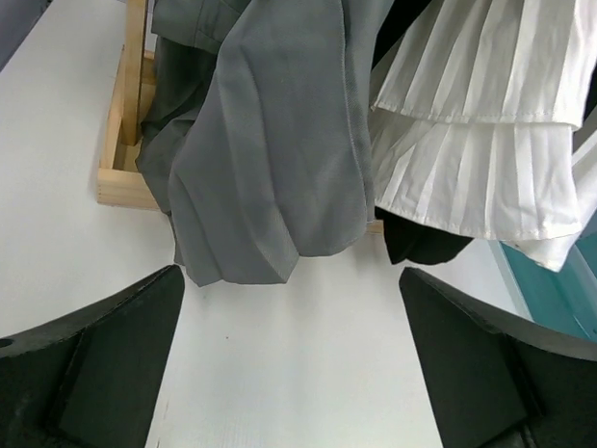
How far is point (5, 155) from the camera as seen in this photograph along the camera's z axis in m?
0.432

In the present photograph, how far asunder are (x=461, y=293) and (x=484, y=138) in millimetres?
171

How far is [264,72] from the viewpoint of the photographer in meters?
0.215

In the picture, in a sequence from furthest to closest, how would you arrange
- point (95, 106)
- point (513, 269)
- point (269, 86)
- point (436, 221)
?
1. point (513, 269)
2. point (95, 106)
3. point (436, 221)
4. point (269, 86)

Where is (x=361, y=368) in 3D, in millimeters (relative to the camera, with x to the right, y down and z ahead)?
(79, 180, 467)

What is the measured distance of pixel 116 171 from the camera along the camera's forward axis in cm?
42.1

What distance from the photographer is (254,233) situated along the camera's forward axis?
276 millimetres

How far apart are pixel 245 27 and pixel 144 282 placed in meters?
0.165

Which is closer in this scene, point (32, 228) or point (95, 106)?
point (32, 228)

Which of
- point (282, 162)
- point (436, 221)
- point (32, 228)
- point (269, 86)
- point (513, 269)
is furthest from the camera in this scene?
point (513, 269)

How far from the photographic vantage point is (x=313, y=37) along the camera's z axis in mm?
197

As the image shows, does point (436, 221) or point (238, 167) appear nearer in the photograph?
point (238, 167)

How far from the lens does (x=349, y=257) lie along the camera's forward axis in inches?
21.64

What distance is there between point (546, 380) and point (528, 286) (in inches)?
26.69

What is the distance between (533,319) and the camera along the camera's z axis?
0.623 meters

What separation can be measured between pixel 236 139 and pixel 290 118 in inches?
1.57

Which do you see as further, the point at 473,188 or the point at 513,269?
the point at 513,269

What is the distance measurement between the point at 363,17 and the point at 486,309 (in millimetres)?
159

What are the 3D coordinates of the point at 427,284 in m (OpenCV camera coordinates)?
(0.042, 0.020, 0.122)

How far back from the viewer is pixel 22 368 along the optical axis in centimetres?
6.1

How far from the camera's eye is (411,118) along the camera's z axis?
311 millimetres

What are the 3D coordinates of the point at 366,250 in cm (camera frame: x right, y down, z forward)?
(10.3, 4.1, 57.0)

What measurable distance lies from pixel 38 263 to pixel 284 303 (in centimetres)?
27.4
